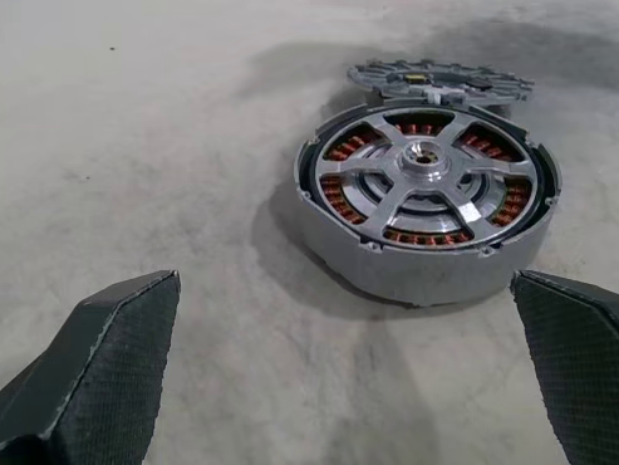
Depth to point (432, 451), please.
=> roughly 11.3 centimetres
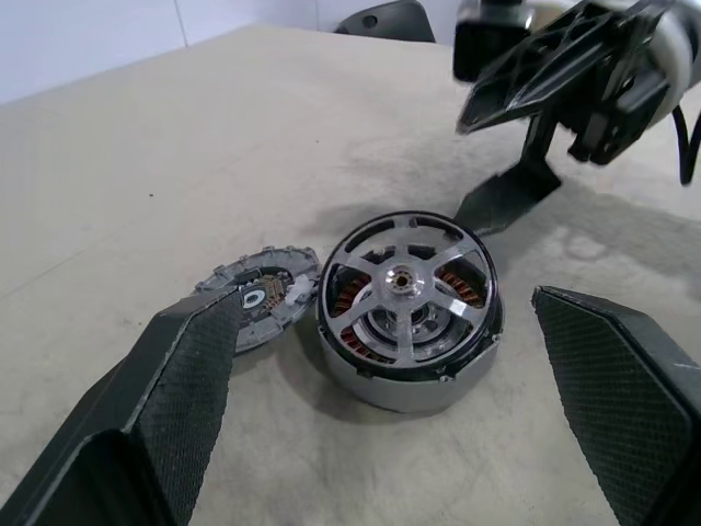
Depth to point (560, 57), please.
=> roughly 15.0 centimetres
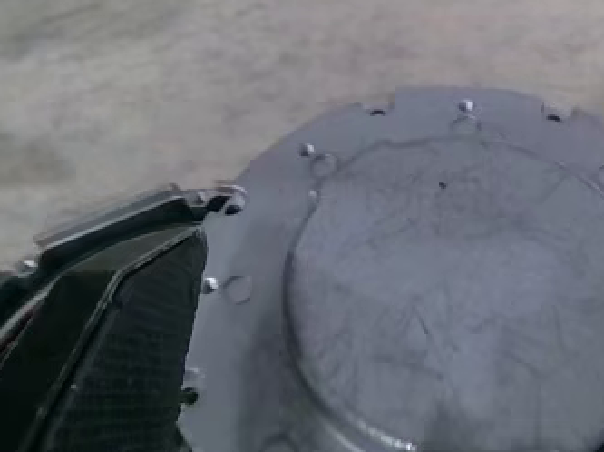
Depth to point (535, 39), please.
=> roughly 16.4 centimetres
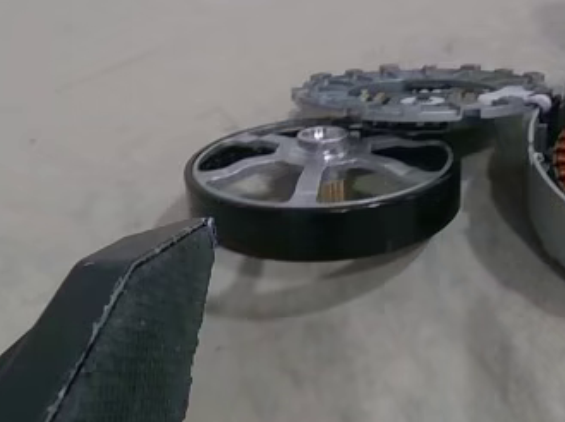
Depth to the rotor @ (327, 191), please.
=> roughly 15.6 centimetres
